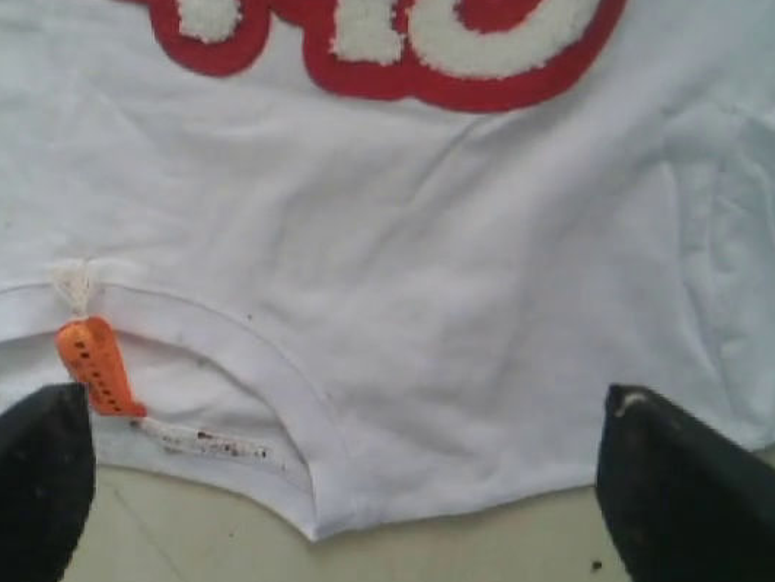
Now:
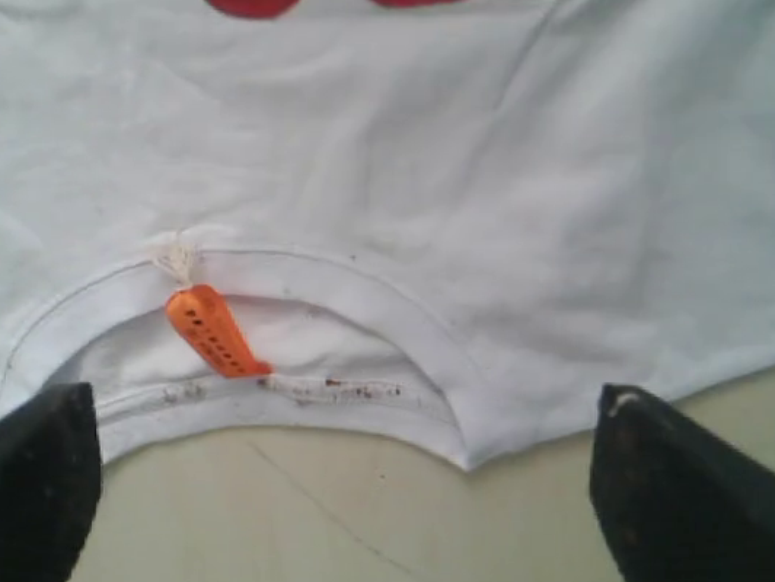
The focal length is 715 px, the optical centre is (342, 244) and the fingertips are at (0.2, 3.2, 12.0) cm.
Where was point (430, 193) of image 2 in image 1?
[333, 269]
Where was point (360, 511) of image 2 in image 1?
[204, 566]
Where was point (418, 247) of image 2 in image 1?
[312, 318]
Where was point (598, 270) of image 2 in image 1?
[464, 369]
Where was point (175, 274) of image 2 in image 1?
[72, 303]
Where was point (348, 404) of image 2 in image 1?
[214, 459]
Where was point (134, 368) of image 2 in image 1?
[6, 389]
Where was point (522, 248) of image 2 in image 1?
[403, 337]
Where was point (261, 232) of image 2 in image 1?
[167, 276]
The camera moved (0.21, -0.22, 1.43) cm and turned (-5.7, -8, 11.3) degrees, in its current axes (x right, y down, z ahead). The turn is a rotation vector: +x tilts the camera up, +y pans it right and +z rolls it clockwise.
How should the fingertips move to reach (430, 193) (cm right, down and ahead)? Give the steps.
In image 1: (333, 269)
Lens distortion: small
Without the rotation = (333, 269) rotated by (5.7, 8, -11.3) degrees = (431, 189)
Parallax in y = 189 − 193 = -4 px, too small to triangulate
Estimated depth ≈ 24.2 cm
Right of the camera = (x − centre x) × depth ÷ focal length = (430 − 342) × 24.2 ÷ 715 = 3.0 cm
Down from the camera = (y − centre y) × depth ÷ focal length = (193 − 244) × 24.2 ÷ 715 = -1.7 cm
Offset = (right, down, depth) − fingertips = (3.0, -1.7, 24.2) − (0.2, 3.2, 12.0) = (2.8, -4.9, 12.2) cm
If I closed now, would that point be between the fingertips? no
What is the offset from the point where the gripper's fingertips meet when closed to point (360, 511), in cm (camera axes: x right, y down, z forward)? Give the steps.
In image 1: (204, 566)
Lens distortion: small, but the shift is too small to rely on once the turn is undone
Estimated depth ≈ 29.5 cm
Right of the camera = (x − centre x) × depth ÷ focal length = (360 − 342) × 29.5 ÷ 715 = 0.7 cm
Down from the camera = (y − centre y) × depth ÷ focal length = (511 − 244) × 29.5 ÷ 715 = 11.0 cm
Offset = (right, down, depth) − fingertips = (0.7, 11.0, 29.5) − (0.2, 3.2, 12.0) = (0.5, 7.8, 17.5) cm
If I closed now, would that point be between the fingertips? no
